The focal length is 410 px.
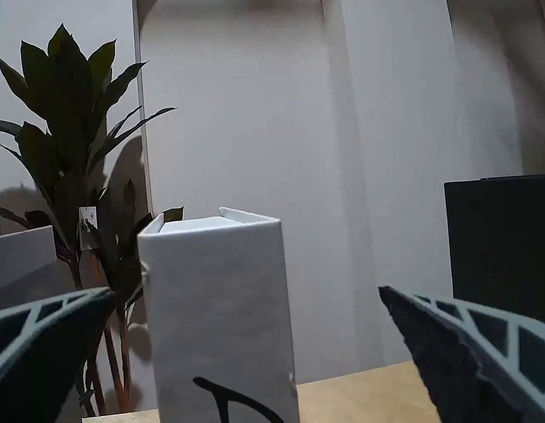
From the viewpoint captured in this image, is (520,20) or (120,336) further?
(520,20)

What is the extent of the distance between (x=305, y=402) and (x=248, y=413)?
0.454m

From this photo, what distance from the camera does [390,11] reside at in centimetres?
157.6

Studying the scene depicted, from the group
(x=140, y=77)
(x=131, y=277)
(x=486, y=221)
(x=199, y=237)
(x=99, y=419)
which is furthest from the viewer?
(x=140, y=77)

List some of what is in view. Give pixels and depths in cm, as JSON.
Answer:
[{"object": "Arietta book", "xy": [233, 348], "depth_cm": 11.3}]

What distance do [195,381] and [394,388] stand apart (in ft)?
1.648

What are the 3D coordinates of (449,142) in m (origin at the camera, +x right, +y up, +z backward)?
(0.719, 0.271, -1.634)

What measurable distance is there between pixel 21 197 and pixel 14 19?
2.022 ft

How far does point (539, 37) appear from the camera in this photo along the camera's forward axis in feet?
6.522

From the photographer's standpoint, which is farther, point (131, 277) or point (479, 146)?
point (479, 146)

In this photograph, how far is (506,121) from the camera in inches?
76.09

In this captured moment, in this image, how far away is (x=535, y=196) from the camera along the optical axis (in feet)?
0.824

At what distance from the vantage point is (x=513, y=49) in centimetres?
194.9

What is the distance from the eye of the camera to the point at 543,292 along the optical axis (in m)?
0.254

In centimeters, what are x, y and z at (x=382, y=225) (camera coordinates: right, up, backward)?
(42.0, -5.7, -156.7)

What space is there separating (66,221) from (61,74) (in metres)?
0.407

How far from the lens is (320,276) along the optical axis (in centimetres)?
171.0

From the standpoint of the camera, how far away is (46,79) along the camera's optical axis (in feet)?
3.259
